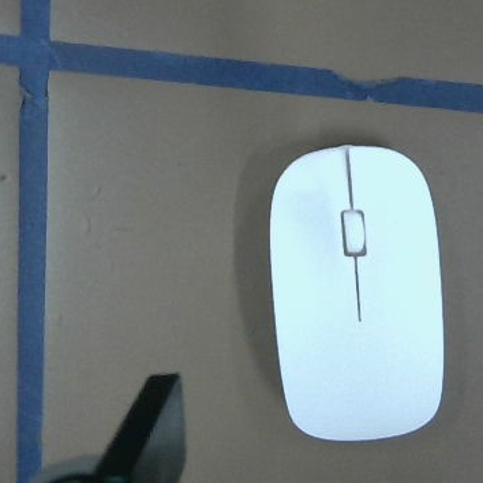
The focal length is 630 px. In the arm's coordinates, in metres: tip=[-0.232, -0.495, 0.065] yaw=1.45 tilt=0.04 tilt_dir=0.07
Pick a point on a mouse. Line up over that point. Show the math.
Mouse: at (354, 224)
Going straight down, the gripper lands at: (359, 304)
Error right in the picture ≈ -0.001 m
Error up in the picture ≈ 0.027 m
Picture right, in the arm's axes = (cos(yaw), sin(yaw)) = (cos(1.45), sin(1.45)) = (0.121, 0.993)
Picture up, in the arm's axes = (-sin(yaw), cos(yaw)) = (-0.993, 0.121)
Move = error right * picture right + error up * picture up = -0.001 * (0.121, 0.993) + 0.027 * (-0.993, 0.121) = (-0.027, 0.002) m
Target = tip + move = (-0.232, -0.495) + (-0.027, 0.002) = (-0.259, -0.493) m
Length of the move = sqrt((-0.027)^2 + 0.002^2) = 0.027 m
Already lined up (within 0.02 m)? 0.027 >= 0.02, so no
